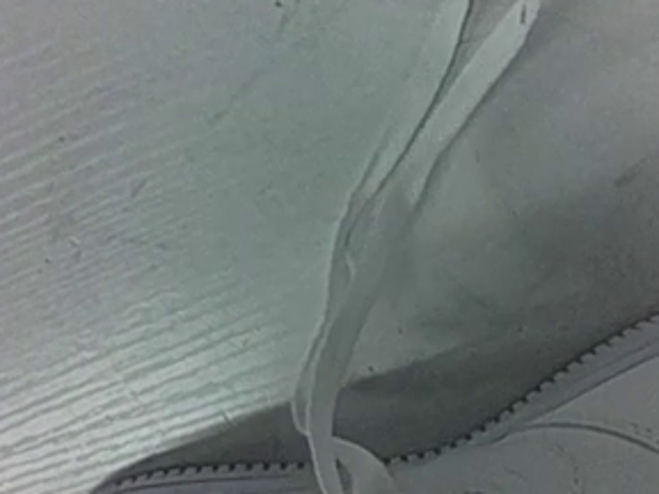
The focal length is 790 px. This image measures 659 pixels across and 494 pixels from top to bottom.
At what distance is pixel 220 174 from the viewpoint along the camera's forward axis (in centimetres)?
22.0

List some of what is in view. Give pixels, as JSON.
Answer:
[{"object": "strand", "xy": [392, 184]}]

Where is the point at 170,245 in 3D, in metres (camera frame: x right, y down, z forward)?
(-0.045, 0.000, 0.220)

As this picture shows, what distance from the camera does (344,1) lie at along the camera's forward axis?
0.720 feet

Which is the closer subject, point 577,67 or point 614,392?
point 614,392

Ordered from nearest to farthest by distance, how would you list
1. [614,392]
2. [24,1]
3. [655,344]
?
[614,392], [655,344], [24,1]

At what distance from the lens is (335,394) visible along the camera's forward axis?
22.1 cm

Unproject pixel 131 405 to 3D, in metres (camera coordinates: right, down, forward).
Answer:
(-0.058, 0.046, 0.220)

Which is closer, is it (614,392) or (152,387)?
(614,392)

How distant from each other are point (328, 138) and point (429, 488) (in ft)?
0.345

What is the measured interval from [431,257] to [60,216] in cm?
10.7

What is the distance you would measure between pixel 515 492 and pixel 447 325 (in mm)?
77

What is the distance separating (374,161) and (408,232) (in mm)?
22

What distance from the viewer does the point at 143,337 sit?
0.220 metres

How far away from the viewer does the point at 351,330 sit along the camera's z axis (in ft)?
0.723

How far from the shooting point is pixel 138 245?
22.0 centimetres

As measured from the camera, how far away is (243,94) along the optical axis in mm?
220

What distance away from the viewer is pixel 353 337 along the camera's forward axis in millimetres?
220
